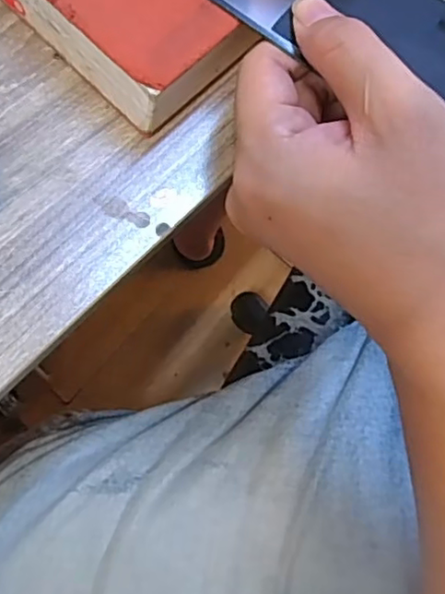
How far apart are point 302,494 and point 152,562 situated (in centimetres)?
9.1

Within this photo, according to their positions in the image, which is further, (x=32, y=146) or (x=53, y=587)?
(x=53, y=587)

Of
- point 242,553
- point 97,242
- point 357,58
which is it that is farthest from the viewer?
point 242,553

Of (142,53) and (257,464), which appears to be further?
(257,464)

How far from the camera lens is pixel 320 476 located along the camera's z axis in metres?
0.383

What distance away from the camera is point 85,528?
37.7 centimetres

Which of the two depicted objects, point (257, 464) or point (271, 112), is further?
point (257, 464)

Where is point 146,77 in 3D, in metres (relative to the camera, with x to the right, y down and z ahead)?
(-0.028, -0.081, 0.211)

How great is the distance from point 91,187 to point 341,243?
10.2cm

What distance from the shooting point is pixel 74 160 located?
0.240 m

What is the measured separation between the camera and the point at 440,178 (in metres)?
0.194

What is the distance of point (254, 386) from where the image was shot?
444mm

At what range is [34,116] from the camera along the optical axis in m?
0.240

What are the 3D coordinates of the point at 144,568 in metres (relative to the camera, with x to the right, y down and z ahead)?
(-0.045, 0.144, 0.367)

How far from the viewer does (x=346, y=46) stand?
198 mm

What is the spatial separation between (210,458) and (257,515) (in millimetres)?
41

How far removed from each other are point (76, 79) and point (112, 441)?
0.250 metres

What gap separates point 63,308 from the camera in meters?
0.230

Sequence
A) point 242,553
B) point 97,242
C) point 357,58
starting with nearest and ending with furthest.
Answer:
point 357,58
point 97,242
point 242,553

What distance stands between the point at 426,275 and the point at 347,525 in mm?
218

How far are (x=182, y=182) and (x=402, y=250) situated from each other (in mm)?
93

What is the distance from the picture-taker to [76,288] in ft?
0.760

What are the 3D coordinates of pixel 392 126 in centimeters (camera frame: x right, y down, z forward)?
(5.4, -5.5, 19.2)
